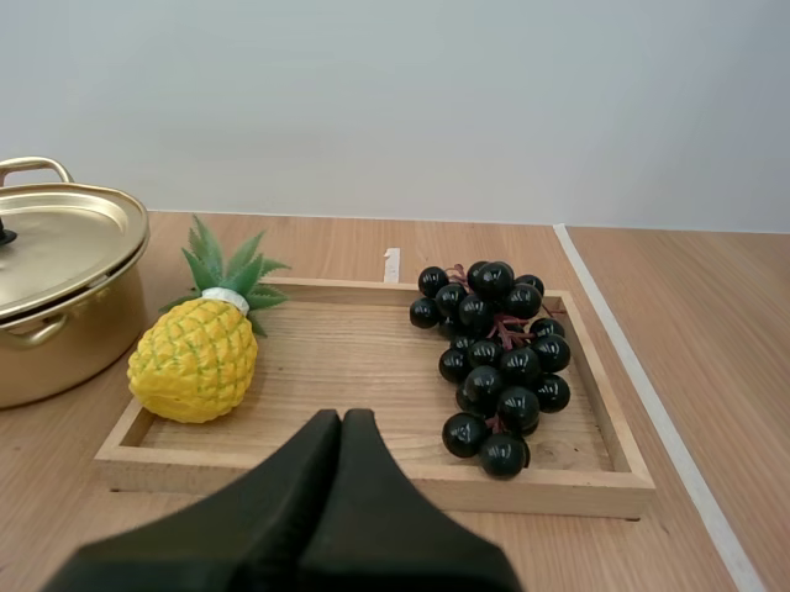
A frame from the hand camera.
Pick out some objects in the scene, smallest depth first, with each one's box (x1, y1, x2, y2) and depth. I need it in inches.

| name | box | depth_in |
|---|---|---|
| yellow toy pineapple | [127, 217, 288, 423] | 8.9 |
| gold metal pot | [0, 157, 149, 408] | 9.8 |
| black grape bunch | [410, 261, 570, 479] | 10.0 |
| wooden tray | [96, 279, 654, 518] | 12.4 |

